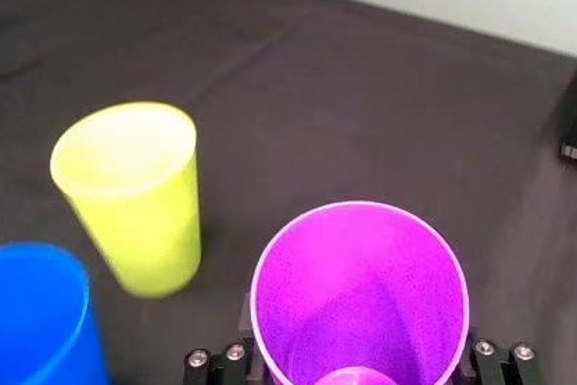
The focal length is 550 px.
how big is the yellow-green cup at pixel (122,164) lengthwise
The estimated length of the yellow-green cup at pixel (122,164) is 9.4 cm.

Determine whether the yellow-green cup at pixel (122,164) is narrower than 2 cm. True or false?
false

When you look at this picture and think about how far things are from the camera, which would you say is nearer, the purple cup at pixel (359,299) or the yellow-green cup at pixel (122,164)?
Of the purple cup at pixel (359,299) and the yellow-green cup at pixel (122,164), the one in front from the camera's view is the purple cup.

